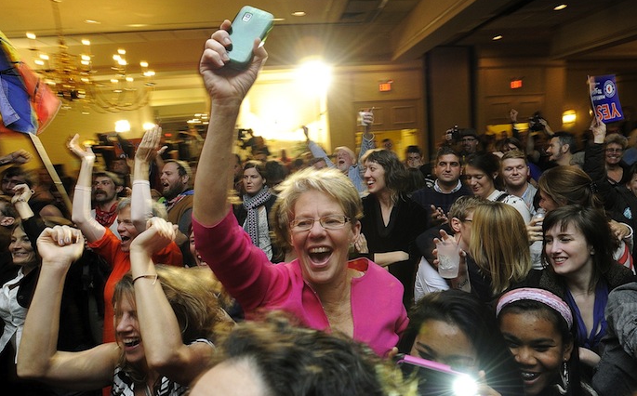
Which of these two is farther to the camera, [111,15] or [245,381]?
[111,15]

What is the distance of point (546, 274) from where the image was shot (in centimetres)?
190

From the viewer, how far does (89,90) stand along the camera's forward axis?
6.69 metres

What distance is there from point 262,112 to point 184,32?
2745 mm

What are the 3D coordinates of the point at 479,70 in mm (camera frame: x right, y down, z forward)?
(3643, -2902, 9860)

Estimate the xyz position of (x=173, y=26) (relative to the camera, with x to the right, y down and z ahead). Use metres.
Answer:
(-2.59, -3.07, 7.65)

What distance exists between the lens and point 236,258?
104cm

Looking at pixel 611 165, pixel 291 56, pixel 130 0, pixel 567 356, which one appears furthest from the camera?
pixel 291 56

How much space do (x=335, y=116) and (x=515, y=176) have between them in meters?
6.94

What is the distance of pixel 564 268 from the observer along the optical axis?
1786mm

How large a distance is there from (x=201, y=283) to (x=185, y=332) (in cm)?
19

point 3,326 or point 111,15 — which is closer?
point 3,326

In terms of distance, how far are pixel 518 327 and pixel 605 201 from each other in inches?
97.2

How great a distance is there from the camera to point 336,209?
1.24 meters

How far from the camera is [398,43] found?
894 cm

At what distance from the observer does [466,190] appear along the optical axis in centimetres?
366

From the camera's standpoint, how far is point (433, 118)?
9841 mm

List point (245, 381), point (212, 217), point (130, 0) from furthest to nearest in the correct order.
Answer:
point (130, 0) > point (212, 217) > point (245, 381)

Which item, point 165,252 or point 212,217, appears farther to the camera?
point 165,252

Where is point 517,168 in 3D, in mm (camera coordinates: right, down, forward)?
(1488, -221, 3276)

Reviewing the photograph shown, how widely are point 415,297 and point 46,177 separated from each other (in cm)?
499

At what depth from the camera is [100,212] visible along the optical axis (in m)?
3.77

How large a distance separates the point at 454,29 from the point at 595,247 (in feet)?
19.7
